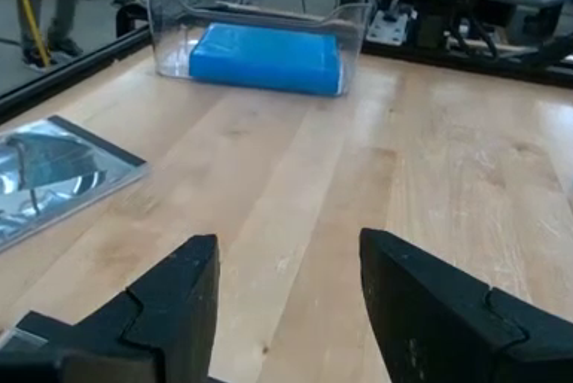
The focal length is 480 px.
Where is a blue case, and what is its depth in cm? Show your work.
Pixel: (259, 57)
Endpoints: (193, 50), (341, 66)
Size in pixels = √((341 − 193)² + (66 − 50)²) = 149 px
Real size ≈ 16.8 cm
Depth = focal length × real size ÷ size in pixels = 480 × 16.8 ÷ 149 = 54.1 cm
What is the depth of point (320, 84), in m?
0.542
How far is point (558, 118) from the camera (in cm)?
54.0
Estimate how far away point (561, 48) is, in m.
0.633
